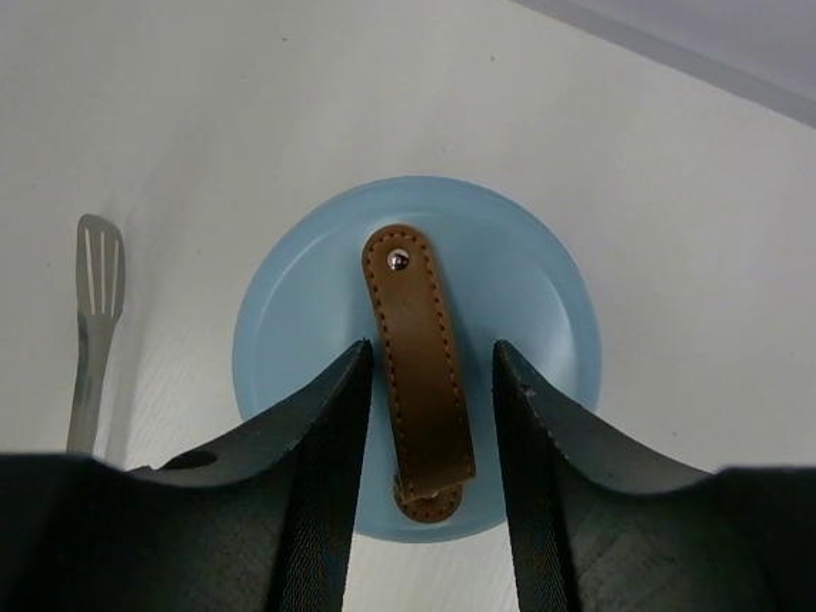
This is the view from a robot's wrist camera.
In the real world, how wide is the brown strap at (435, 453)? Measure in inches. 0.7 in
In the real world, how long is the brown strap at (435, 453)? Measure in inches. 3.2 in
